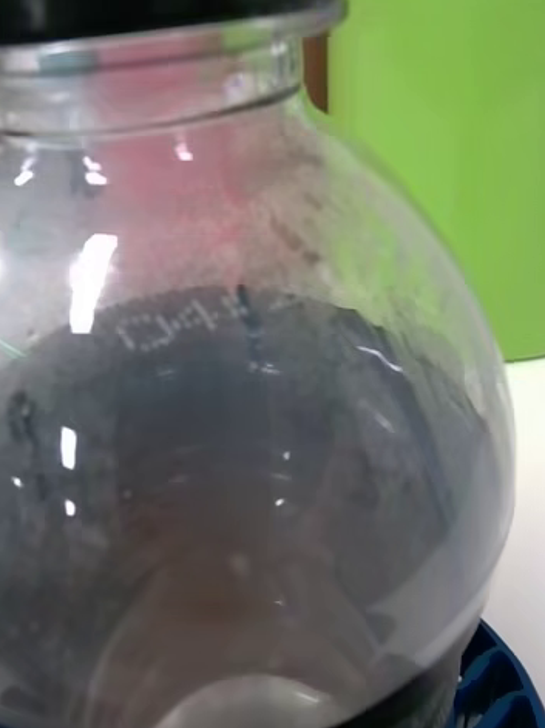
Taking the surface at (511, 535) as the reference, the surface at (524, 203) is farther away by 4.5 cm.
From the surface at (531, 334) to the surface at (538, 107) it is 10.3 cm.
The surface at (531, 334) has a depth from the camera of 29.4 cm.
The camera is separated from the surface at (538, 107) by 23.7 cm.
